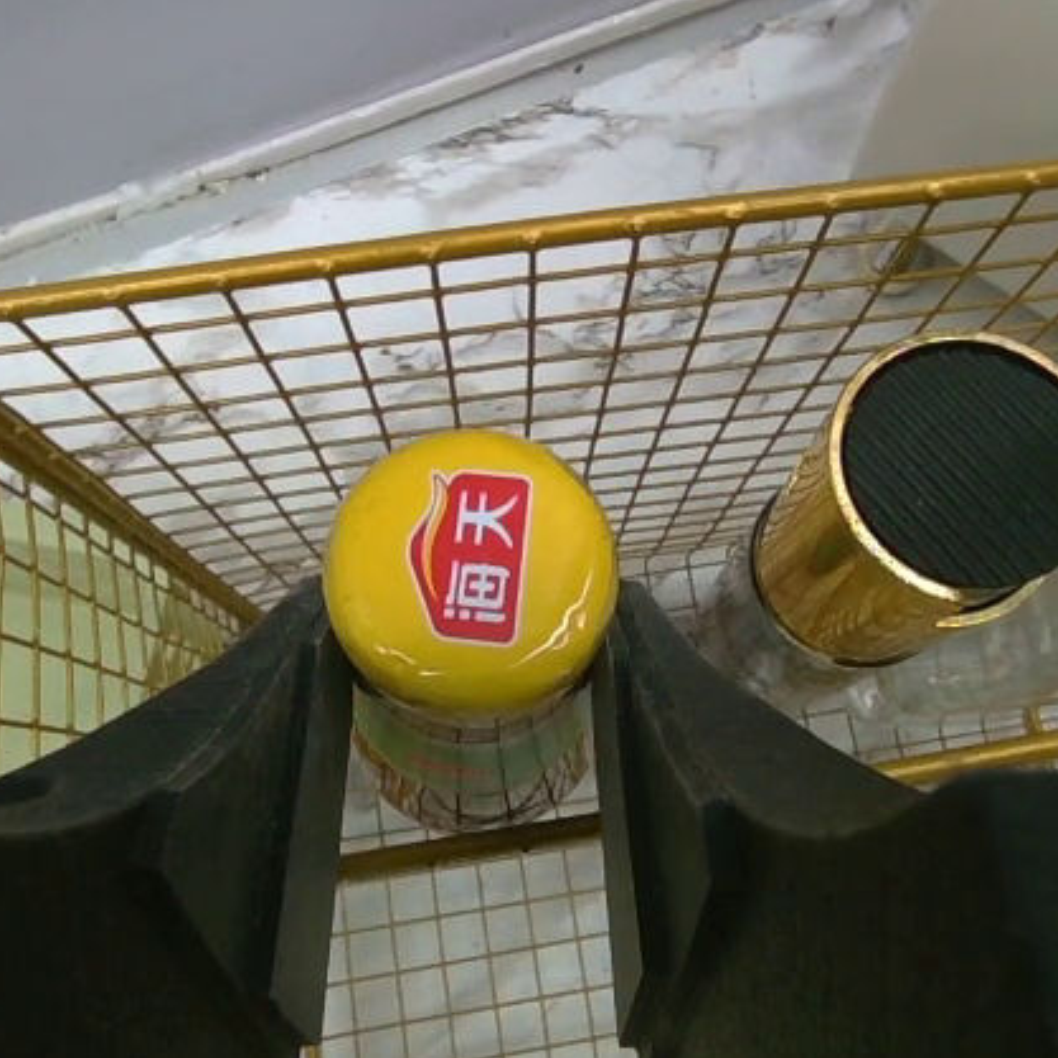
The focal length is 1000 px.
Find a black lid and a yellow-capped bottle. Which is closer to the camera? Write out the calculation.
Black lid: pixel (973, 465), depth ≈ 14.5 cm
Yellow-capped bottle: pixel (470, 551), depth ≈ 11.8 cm
Compare the depths: 11.8 < 14.5
Closer to the camera: yellow-capped bottle
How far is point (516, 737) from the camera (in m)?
0.13
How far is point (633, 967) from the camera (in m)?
0.09
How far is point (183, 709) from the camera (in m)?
0.09
